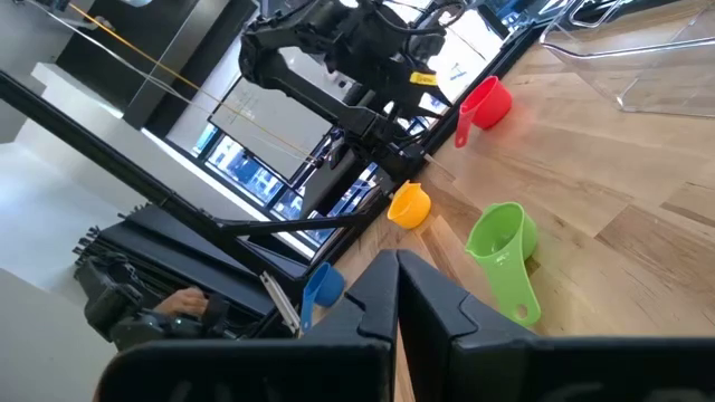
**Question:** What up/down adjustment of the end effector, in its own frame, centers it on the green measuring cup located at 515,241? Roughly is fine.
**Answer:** Down by 9 centimeters

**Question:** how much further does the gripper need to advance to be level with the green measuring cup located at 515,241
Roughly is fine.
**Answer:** Roughly 19 centimeters

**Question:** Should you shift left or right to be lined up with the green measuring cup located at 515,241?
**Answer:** Right

